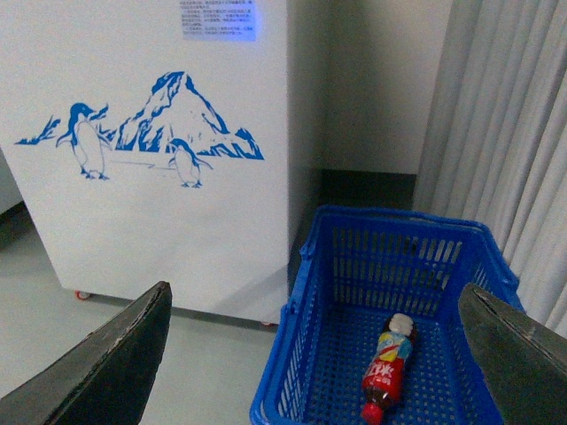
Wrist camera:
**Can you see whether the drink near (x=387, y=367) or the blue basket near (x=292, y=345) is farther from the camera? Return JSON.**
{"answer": "drink"}

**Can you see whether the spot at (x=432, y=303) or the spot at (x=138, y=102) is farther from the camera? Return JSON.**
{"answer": "spot at (x=432, y=303)"}

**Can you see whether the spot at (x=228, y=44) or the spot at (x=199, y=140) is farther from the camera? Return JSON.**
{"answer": "spot at (x=199, y=140)"}

